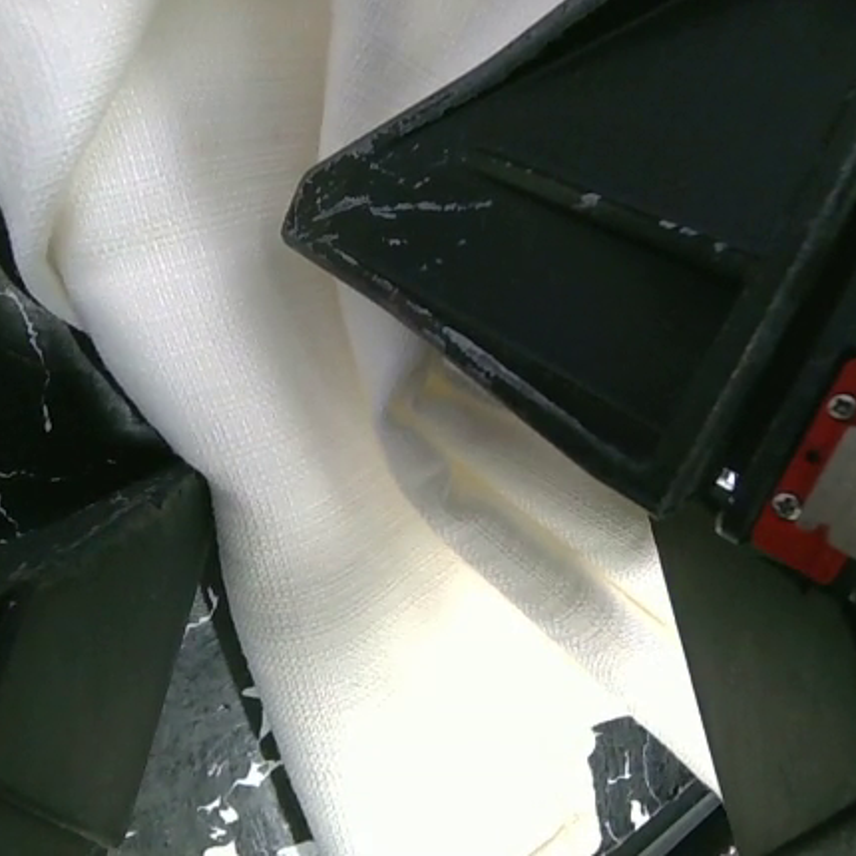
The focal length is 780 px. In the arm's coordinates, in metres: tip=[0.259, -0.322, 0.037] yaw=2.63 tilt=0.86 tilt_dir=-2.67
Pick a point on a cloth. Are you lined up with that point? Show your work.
Cloth: pixel (450, 602)
Where the gripper would land, going straight down: (403, 473)
Offset right in the picture: about 0.015 m
Offset up in the picture: about -0.034 m
Picture right, in the arm's axes = (cos(yaw), sin(yaw)) = (cos(2.63), sin(2.63)) = (-0.872, 0.490)
Picture up, in the arm's axes = (-sin(yaw), cos(yaw)) = (-0.490, -0.872)
Move = offset right * picture right + offset up * picture up = 0.015 * (-0.872, 0.490) + (-0.034) * (-0.490, -0.872) = (0.004, 0.037) m
New position = tip + move = (0.259, -0.322) + (0.004, 0.037) = (0.263, -0.285) m
Length of the move = sqrt(0.004^2 + 0.037^2) = 0.037 m
Lined up (within 0.02 m)? 0.037 >= 0.02, so no
